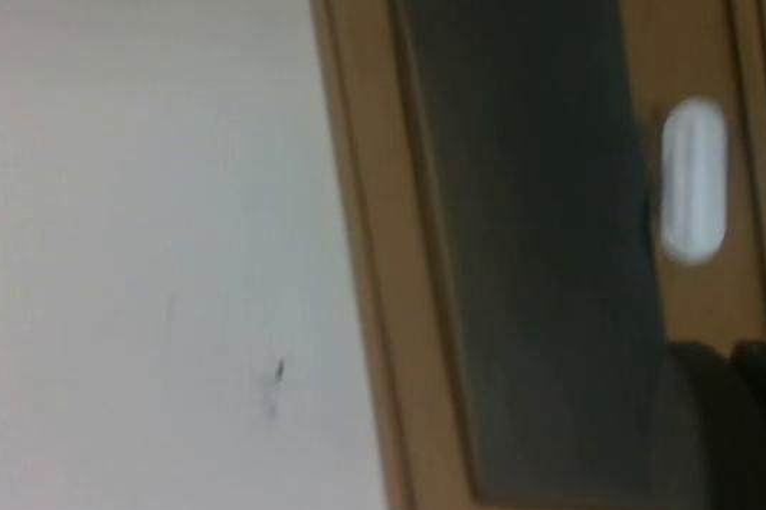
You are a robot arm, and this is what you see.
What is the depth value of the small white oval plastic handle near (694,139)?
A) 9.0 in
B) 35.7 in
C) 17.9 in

A

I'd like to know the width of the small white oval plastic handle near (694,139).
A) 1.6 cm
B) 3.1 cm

A

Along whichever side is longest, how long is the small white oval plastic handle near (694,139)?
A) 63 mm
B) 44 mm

B

